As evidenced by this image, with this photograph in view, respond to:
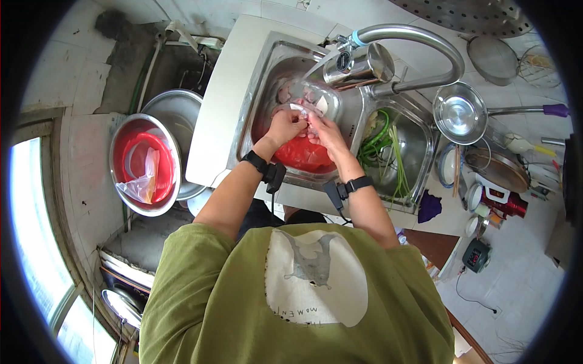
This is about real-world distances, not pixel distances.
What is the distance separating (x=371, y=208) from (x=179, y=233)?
1.215 ft

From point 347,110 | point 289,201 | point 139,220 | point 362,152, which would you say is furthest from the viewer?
point 139,220

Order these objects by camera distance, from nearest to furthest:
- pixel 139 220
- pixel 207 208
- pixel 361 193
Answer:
pixel 207 208, pixel 361 193, pixel 139 220

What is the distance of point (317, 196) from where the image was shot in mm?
558

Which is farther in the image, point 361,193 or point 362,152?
point 362,152

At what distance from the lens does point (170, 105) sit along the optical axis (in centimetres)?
63.6

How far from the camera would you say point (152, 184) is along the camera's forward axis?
62.9 cm

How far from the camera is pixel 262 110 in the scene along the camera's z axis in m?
0.586

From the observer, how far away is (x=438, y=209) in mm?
670

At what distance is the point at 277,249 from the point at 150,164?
620 millimetres

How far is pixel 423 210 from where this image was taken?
66.0cm

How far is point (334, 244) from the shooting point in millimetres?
297

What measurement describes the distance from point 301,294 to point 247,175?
242 mm

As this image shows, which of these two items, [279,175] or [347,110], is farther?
[347,110]

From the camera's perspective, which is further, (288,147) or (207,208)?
(288,147)

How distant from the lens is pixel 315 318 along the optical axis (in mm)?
166

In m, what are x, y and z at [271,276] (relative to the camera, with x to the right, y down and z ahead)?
(-0.030, 0.120, 0.214)

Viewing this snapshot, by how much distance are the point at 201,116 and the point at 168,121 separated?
15.57 inches

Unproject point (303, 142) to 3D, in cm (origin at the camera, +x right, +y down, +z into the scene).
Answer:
(2.4, -12.2, 56.6)

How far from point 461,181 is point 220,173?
46.51 inches

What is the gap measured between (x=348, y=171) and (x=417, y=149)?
1.750 ft

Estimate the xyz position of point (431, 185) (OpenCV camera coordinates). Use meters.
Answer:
(0.574, 0.015, 0.636)

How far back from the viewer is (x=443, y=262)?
1023mm
